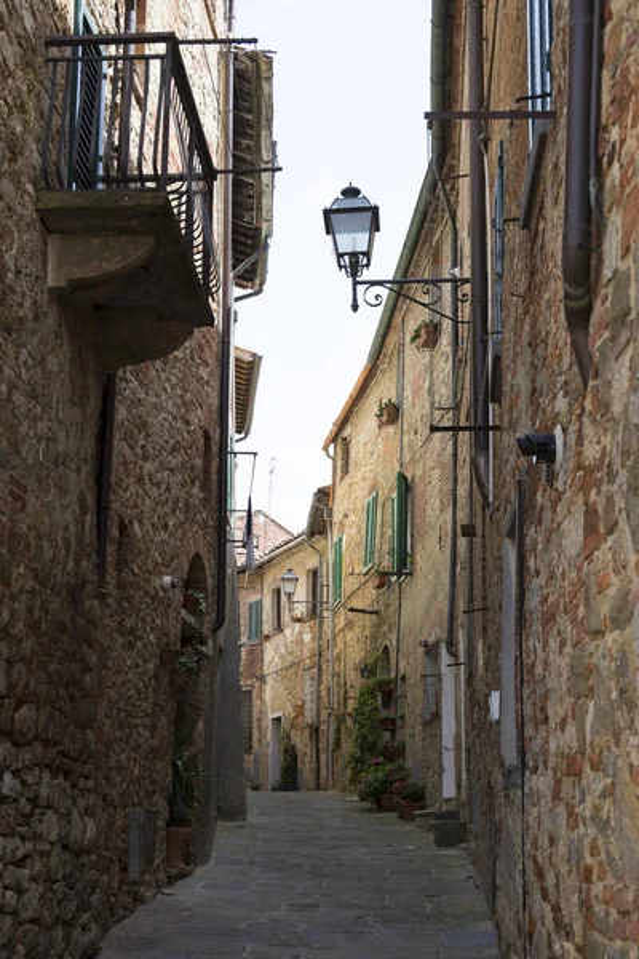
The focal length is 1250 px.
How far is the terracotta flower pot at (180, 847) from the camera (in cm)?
1011.7
